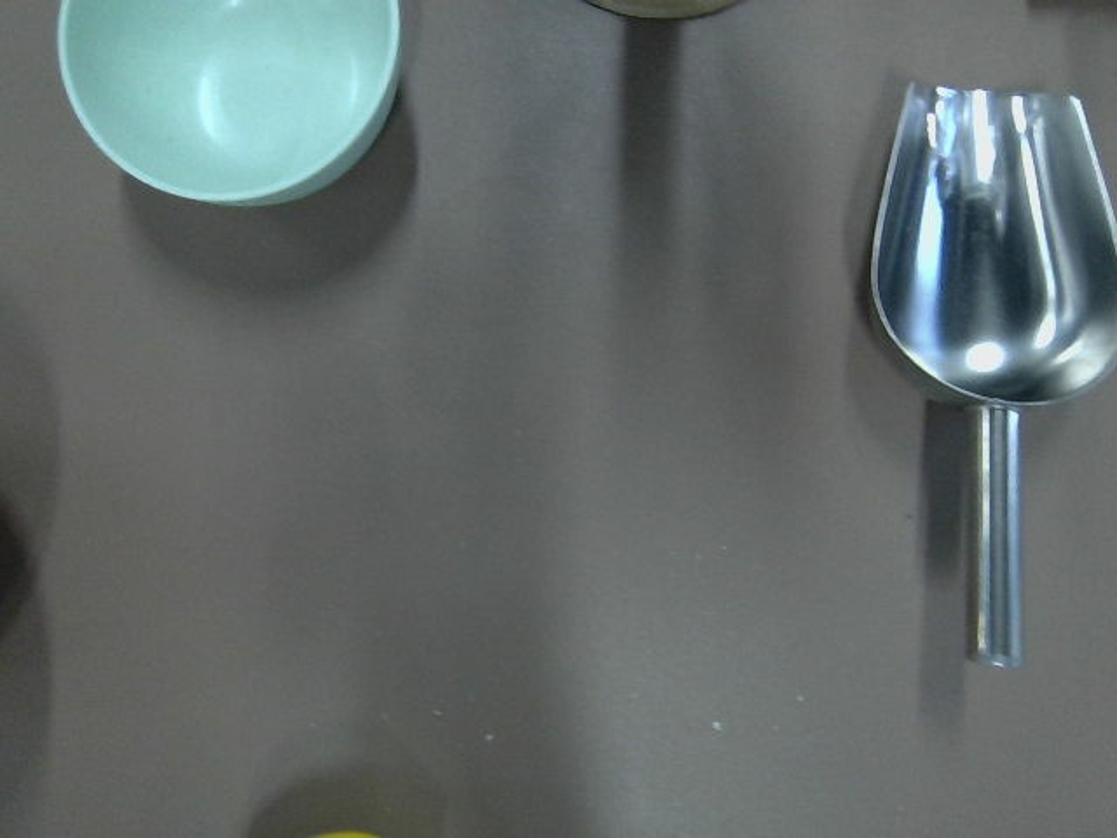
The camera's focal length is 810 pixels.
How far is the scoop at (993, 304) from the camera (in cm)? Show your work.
Real size ~ 23.2 cm
Edge pixels: (993, 91), (993, 664)
Size in pixels = 664 - 91 = 573 px
Depth = focal length * real size / size in pixels = 810 * 23.2 / 573 = 32.8 cm
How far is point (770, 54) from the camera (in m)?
0.36
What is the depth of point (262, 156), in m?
0.36
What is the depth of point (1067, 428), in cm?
34.2
